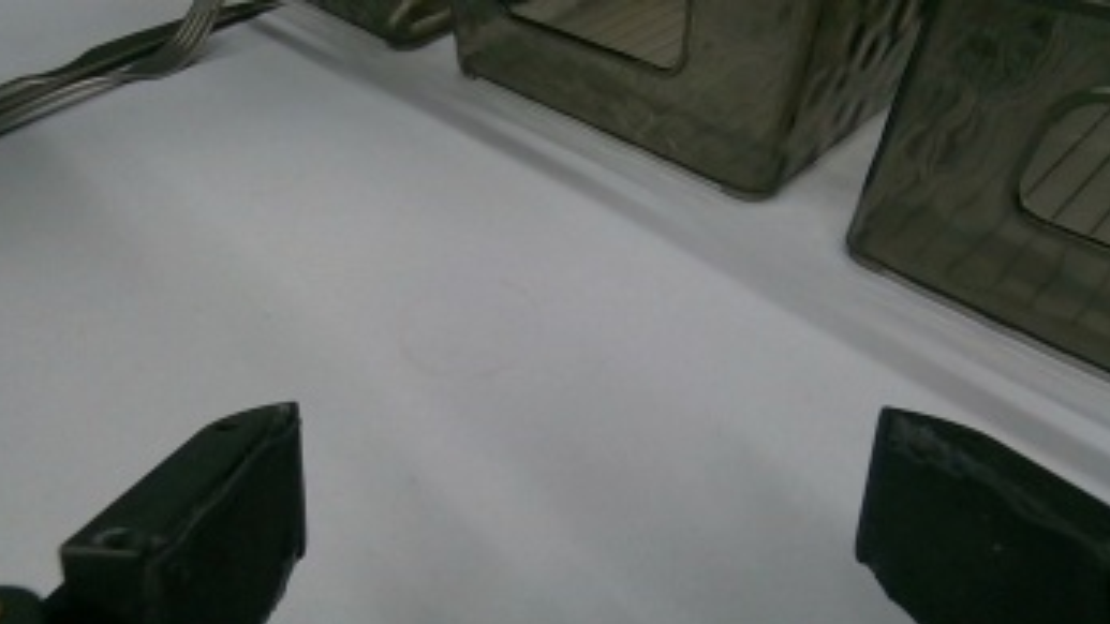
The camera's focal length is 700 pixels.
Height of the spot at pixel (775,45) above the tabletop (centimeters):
4.8
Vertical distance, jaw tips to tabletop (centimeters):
4.7
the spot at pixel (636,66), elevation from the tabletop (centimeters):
3.0
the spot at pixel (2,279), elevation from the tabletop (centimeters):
0.0
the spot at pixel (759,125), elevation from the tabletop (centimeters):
2.5
